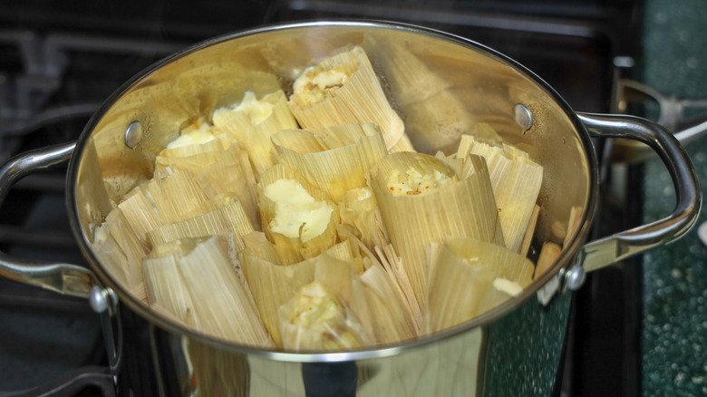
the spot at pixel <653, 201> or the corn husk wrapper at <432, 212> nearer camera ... the corn husk wrapper at <432, 212>
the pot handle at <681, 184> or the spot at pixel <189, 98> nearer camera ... the pot handle at <681, 184>
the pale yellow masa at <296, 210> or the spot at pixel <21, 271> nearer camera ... the spot at pixel <21, 271>
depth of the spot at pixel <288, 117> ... 63.6 cm
